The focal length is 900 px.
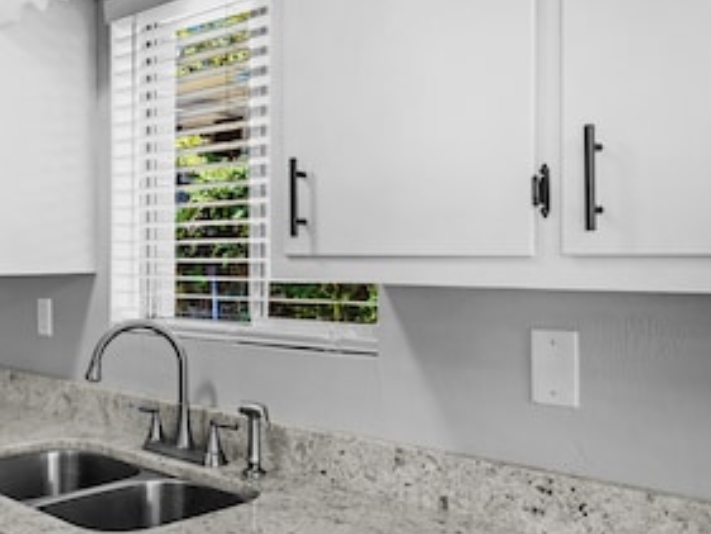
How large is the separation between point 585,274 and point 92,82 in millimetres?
1804

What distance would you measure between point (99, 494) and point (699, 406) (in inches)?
48.0

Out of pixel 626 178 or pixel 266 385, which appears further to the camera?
pixel 266 385

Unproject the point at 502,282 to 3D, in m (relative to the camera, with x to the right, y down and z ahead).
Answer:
(0.20, 0.02, 1.34)

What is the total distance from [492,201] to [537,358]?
0.44 meters

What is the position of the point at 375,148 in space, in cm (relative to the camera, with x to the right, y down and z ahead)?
(3, -19, 146)

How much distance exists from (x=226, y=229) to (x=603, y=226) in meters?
1.26

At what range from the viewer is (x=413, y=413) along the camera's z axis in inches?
72.6

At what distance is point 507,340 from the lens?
1.72 metres

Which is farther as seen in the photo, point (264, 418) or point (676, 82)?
point (264, 418)

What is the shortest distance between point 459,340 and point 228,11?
3.56 feet

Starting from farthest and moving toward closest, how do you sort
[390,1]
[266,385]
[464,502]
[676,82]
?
[266,385], [464,502], [390,1], [676,82]

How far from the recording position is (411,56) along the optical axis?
1416mm

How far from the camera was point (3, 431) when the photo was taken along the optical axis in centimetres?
235

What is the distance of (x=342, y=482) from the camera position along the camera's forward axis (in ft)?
6.26

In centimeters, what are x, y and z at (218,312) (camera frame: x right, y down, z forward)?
(-36, 12, 233)

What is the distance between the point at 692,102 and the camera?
1174 millimetres

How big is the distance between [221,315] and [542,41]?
1267mm

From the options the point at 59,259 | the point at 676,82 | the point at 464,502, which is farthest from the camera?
the point at 59,259

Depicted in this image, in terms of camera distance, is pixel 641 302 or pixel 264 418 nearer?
pixel 641 302

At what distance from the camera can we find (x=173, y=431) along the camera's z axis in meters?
2.27

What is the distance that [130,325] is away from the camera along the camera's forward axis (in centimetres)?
227

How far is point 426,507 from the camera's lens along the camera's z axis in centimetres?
178
